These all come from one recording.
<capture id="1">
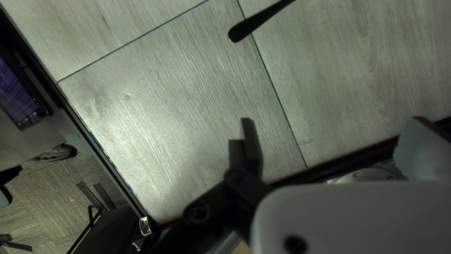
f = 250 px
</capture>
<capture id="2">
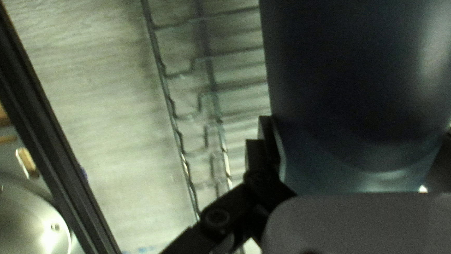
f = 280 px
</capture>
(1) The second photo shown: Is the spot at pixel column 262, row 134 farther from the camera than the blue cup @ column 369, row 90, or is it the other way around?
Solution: the spot at pixel column 262, row 134
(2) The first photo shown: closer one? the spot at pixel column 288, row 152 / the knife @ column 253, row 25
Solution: the knife @ column 253, row 25
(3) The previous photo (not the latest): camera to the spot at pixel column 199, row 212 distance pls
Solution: roughly 9.7 cm
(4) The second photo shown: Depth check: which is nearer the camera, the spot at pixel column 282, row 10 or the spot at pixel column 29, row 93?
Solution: the spot at pixel column 282, row 10
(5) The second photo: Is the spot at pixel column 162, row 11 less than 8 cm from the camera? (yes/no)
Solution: no
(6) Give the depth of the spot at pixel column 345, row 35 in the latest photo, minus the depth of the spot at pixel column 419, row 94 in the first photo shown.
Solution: -29.2 cm
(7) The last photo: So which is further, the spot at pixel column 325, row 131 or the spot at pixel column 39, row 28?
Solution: the spot at pixel column 39, row 28
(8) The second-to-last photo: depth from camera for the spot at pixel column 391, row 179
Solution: roughly 42.8 cm
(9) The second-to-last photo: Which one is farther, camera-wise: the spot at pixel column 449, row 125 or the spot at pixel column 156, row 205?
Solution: the spot at pixel column 156, row 205
